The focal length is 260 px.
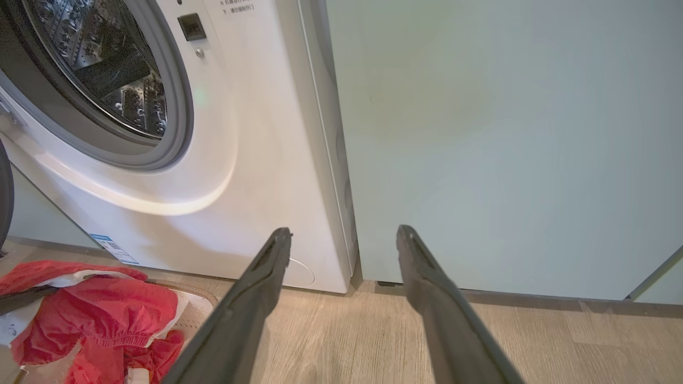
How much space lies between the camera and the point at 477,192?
290 millimetres

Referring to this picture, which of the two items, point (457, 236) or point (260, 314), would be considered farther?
point (457, 236)

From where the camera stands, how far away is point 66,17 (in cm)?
42.1

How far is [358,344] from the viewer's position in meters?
0.457

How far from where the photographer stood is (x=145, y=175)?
1.349 feet

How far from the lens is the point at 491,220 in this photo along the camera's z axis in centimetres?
31.5

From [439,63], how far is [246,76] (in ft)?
0.574

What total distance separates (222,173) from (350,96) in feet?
0.719

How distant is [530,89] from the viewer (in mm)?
212

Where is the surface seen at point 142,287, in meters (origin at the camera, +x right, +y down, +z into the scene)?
(-0.292, 0.139, 0.374)

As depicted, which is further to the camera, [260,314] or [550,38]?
[550,38]

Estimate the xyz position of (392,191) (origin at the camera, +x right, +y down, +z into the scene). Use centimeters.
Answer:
(6.4, -0.2, 31.2)

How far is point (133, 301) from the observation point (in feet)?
1.169

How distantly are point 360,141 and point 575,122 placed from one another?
0.195 m

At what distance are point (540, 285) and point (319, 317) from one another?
1.241 feet

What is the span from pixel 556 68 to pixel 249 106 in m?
0.274

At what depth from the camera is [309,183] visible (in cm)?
32.1

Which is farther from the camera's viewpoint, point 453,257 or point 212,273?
point 212,273

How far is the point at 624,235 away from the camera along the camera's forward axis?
29.4cm

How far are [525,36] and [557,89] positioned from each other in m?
0.056

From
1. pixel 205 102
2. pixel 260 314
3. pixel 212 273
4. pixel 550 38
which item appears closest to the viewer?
pixel 260 314

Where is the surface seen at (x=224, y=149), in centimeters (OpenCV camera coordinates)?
(-14.9, -5.7, 33.2)

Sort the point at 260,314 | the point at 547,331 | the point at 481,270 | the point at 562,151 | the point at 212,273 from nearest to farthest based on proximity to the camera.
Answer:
the point at 260,314 < the point at 562,151 < the point at 481,270 < the point at 547,331 < the point at 212,273
